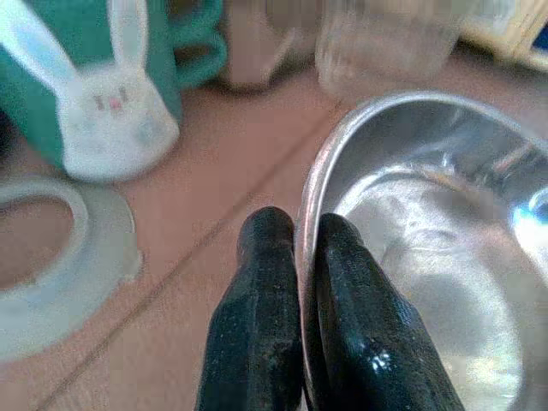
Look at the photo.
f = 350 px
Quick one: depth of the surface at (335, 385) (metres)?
Close to 0.061 m.
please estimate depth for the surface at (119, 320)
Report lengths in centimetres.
The camera is 14.8 cm from the surface at (119, 320).
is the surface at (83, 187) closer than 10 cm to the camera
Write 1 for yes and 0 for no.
0
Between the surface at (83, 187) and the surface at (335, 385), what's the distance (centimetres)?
It comes to 16.9 cm.
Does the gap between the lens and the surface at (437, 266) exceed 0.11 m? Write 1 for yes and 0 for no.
1
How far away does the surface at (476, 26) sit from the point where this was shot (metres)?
About 0.249 m from the camera.
